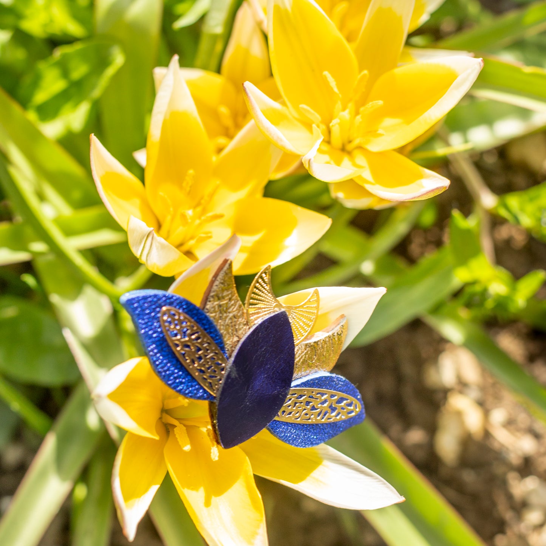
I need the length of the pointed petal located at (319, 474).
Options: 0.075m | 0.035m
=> 0.035m
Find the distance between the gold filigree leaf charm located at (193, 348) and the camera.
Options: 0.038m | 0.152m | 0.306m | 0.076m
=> 0.152m
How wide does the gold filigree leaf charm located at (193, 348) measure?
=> 0.007m
